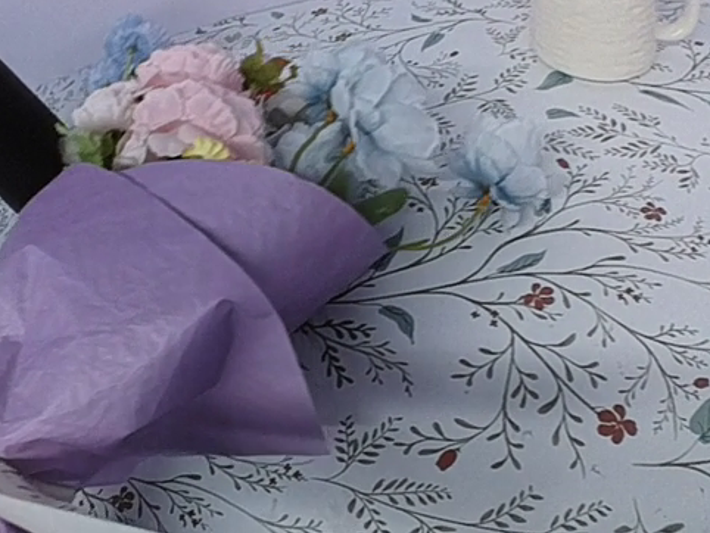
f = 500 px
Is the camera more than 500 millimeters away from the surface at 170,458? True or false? false
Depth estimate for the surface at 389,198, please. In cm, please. 26.2 centimeters
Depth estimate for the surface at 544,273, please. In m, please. 0.251 meters
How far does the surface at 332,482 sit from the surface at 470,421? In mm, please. 70 millimeters
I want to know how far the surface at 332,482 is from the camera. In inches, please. 8.6 inches
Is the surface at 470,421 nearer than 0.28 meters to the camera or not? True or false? true
